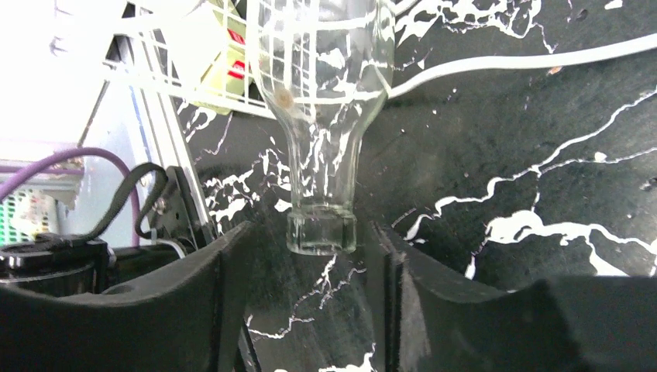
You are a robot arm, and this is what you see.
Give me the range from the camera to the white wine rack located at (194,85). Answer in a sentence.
The white wine rack located at (194,85) has a depth from the camera of 22.7 centimeters.
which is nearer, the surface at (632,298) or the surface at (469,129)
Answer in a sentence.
Of the surface at (469,129) and the surface at (632,298), the one nearer the lens is the surface at (632,298).
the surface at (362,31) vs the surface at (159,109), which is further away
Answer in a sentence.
Of the surface at (362,31) and the surface at (159,109), the one sitting further away is the surface at (159,109).
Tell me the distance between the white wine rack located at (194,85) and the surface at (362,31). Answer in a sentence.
In the real scene, the white wine rack located at (194,85) and the surface at (362,31) are separated by 14.9 centimeters, point to point.
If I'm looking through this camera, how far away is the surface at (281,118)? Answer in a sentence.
The surface at (281,118) appears at a camera distance of 13.4 centimeters.
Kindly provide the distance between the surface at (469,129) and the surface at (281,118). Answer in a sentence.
Between the surface at (469,129) and the surface at (281,118), the distance is 8.1 centimeters.
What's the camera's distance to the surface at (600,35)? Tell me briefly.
The depth of the surface at (600,35) is 11.8 centimeters.
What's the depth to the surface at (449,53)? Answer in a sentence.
The camera is separated from the surface at (449,53) by 15.2 centimeters.
